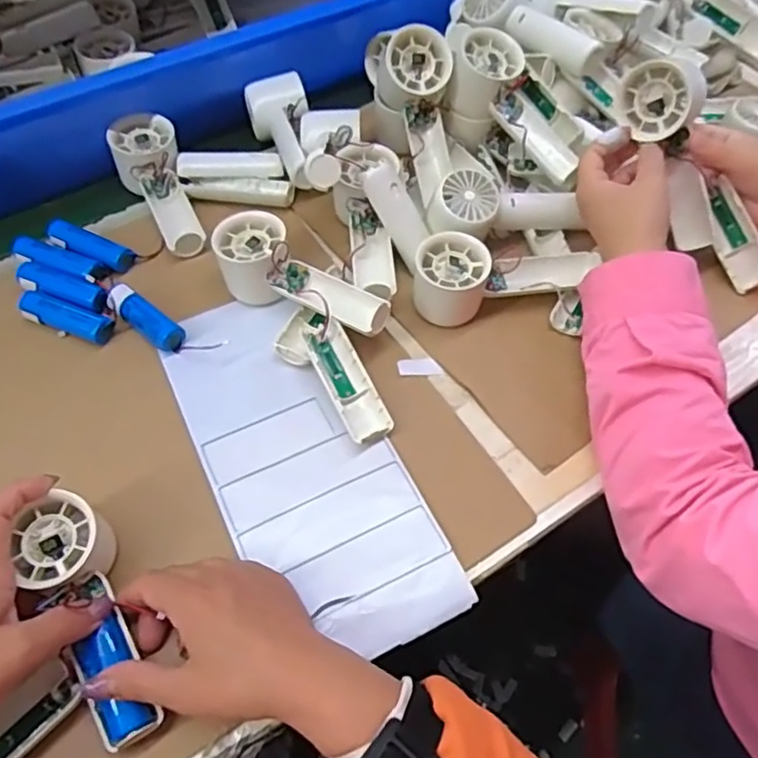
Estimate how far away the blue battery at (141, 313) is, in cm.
51.5
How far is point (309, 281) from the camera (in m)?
0.493
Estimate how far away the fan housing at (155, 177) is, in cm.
57.8
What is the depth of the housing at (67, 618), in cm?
38.9
